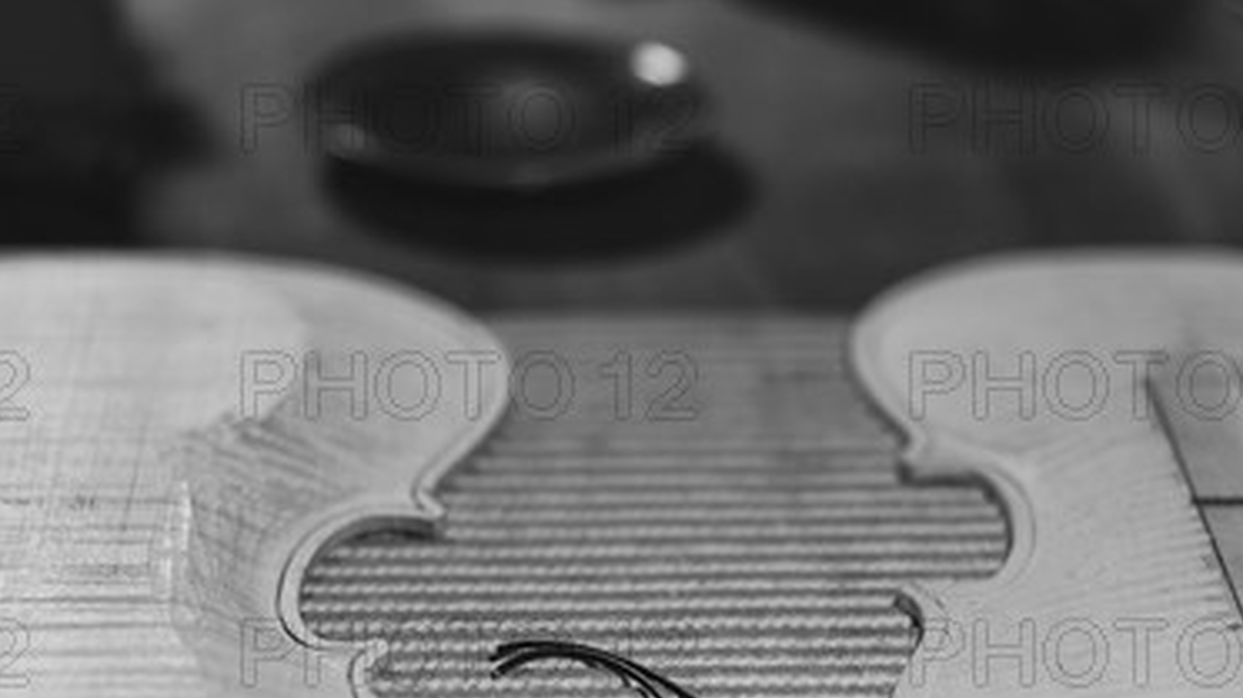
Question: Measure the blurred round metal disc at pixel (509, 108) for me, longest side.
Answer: Roughly 12.2 centimetres at its longest.

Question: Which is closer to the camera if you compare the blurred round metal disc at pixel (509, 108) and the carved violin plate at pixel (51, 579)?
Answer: The carved violin plate is nearer the lens.

